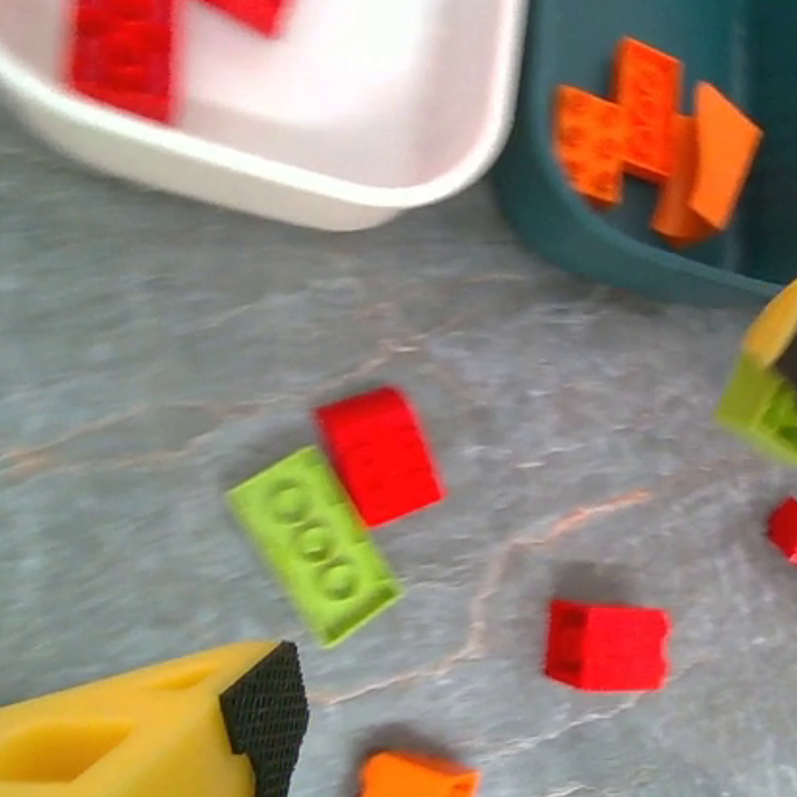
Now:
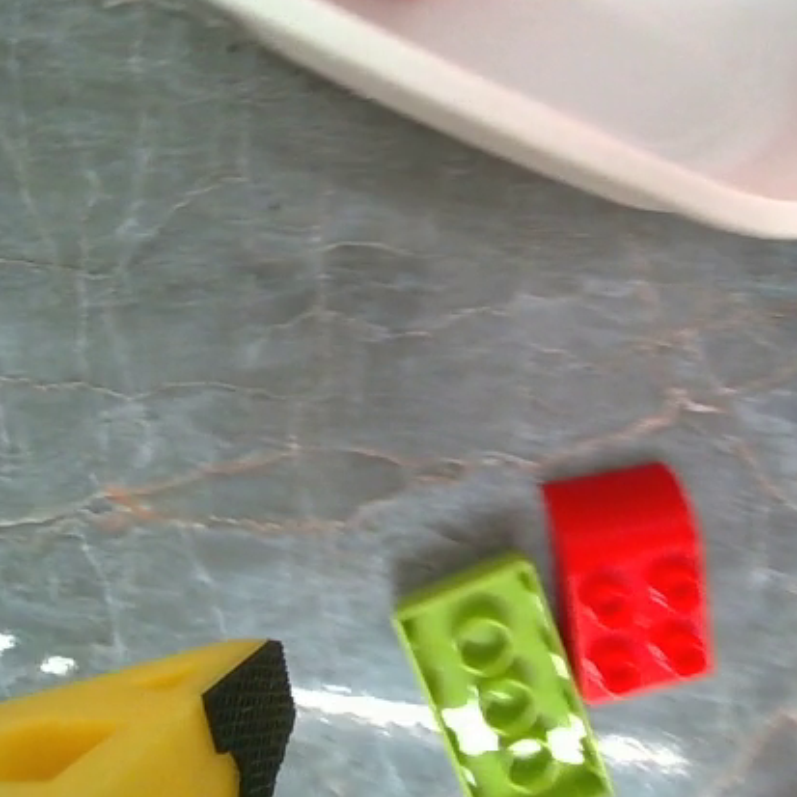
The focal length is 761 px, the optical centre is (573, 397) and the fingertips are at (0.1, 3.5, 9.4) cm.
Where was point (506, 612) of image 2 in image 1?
[303, 486]
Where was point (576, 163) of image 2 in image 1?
[270, 180]
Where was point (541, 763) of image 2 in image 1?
[350, 582]
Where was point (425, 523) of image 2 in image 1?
[238, 445]
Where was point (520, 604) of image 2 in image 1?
[311, 479]
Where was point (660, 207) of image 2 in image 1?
[343, 218]
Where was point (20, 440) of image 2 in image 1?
out of view
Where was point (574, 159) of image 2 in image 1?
[268, 177]
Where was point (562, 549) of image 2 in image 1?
[332, 442]
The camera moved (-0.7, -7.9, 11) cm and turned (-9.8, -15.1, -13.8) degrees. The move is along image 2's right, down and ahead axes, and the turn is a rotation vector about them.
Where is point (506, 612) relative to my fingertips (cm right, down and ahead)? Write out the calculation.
In image 1: (303, 486)
Lens distortion: small
With the camera's turn undone = (303, 486) rotated by (9.8, 15.1, 13.8) degrees = (515, 315)
Parallax in y = 315 - 612 = -297 px
Pixels from centre = 315 - 397 = -82 px
Depth = (focal length * move down - pixels from centre * move ahead) / parallax = (761 * (-7.9) - (-82) * 11) / (-297) = (-6011.9 - (-902)) / (-297) = -5109.9 / (-297) = 17.2 cm
Right of the camera = (x - centre x) * depth / focal length = (506 - 573) * 17.2 / 761 = -1.5 cm
Down from the camera = (y - centre y) * depth / focal length = (612 - 397) * 17.2 / 761 = 4.9 cm
From the fingertips = (right, down, depth) - fingertips = (-1.5, 4.9, 17.2) - (0.1, 3.5, 9.4) = (-1.6, 1.4, 7.8) cm
Between the fingers? no
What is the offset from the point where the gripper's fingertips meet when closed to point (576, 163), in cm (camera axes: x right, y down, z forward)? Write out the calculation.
In image 1: (270, 180)
Lens distortion: small
With the camera's turn undone = (270, 180) rotated by (9.8, 15.1, 13.8) degrees = (546, 4)
Parallax in y = 4 - 163 = -159 px
Pixels from centre = 4 - 397 = -393 px
Depth = (focal length * move down - pixels from centre * move ahead) / parallax = (761 * (-7.9) - (-393) * 11) / (-159) = (-6011.9 - (-4323)) / (-159) = -1688.9 / (-159) = 10.6 cm
Right of the camera = (x - centre x) * depth / focal length = (576 - 573) * 10.6 / 761 = 0.0 cm
Down from the camera = (y - centre y) * depth / focal length = (163 - 397) * 10.6 / 761 = -3.3 cm
From the fingertips = (right, down, depth) - fingertips = (0.0, -3.3, 10.6) - (0.1, 3.5, 9.4) = (-0.1, -6.8, 1.2) cm
Between the fingers? no
